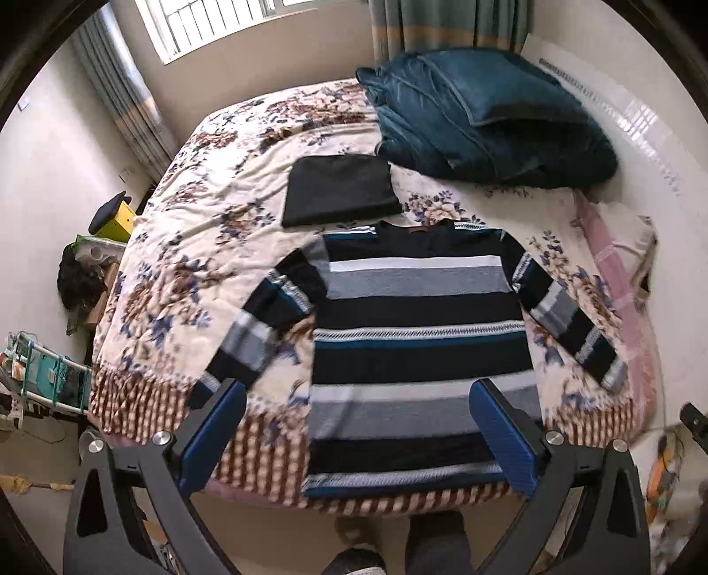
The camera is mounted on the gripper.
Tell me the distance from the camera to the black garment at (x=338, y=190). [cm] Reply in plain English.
Roughly 66.9 cm.
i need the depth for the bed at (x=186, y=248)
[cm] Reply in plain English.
Maybe 68.1 cm.
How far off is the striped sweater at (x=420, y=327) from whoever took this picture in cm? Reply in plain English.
52.5 cm or so.
